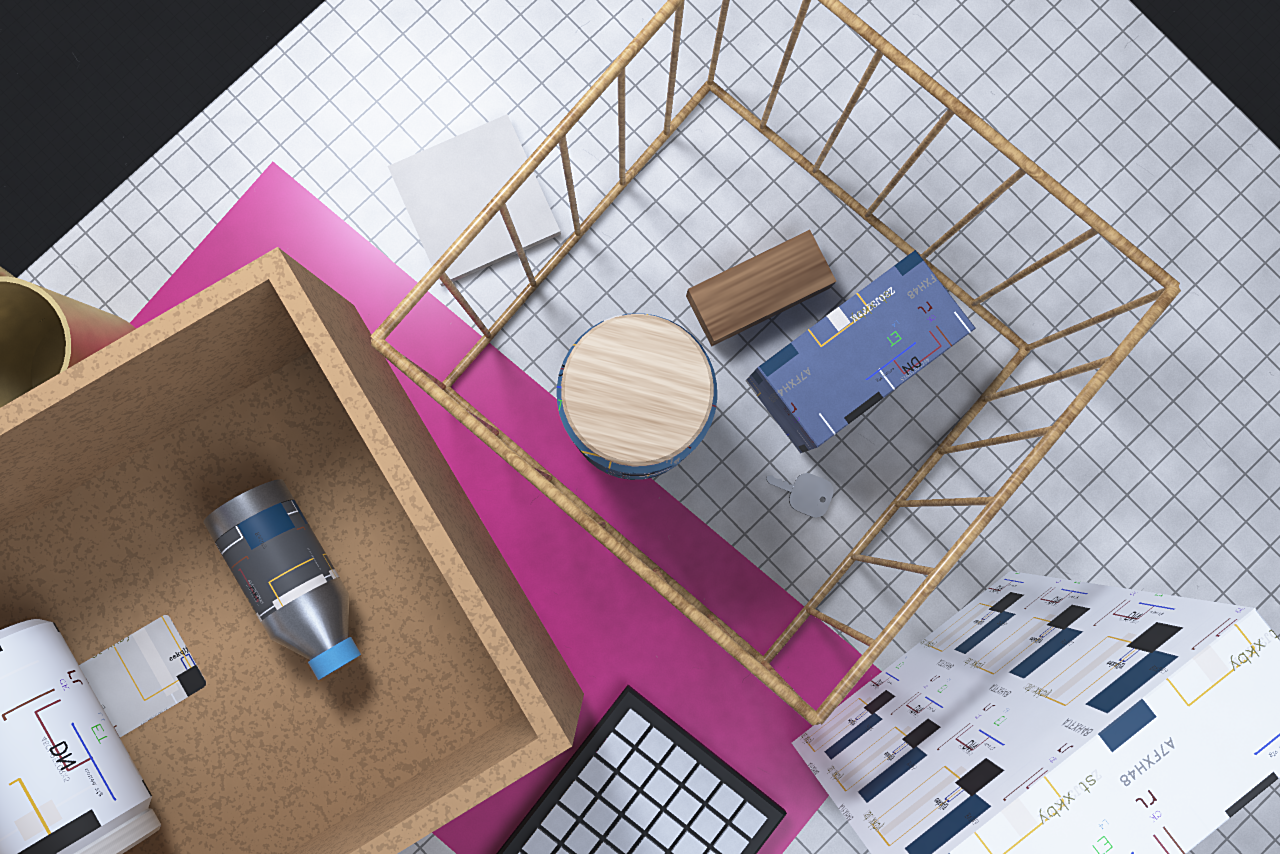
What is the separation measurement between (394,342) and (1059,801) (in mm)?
499

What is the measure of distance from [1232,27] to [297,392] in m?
1.250

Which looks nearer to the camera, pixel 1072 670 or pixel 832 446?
pixel 1072 670

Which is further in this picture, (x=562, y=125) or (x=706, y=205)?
(x=706, y=205)

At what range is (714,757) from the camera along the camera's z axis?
740mm

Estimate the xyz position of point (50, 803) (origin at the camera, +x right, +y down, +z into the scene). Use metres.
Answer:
(-0.338, 0.216, 0.659)

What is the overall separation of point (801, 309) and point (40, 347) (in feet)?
1.663

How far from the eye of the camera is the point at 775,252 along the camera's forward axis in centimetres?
75.2

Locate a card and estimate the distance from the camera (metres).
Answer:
[143, 675], 0.748 metres

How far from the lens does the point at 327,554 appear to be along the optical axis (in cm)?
75.6

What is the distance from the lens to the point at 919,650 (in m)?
0.742

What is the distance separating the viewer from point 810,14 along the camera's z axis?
0.791 m

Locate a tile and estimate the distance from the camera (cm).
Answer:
(462,191), 76.9 cm

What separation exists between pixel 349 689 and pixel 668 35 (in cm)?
48.8

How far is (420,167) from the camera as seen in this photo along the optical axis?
77.0 centimetres

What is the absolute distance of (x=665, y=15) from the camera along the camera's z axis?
0.566 meters

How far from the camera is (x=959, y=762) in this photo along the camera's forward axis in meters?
0.532

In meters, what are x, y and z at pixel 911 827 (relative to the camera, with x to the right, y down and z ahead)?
(0.119, 0.175, 0.504)

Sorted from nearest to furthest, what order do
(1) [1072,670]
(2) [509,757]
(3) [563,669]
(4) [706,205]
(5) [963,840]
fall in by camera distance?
(5) [963,840], (1) [1072,670], (2) [509,757], (3) [563,669], (4) [706,205]
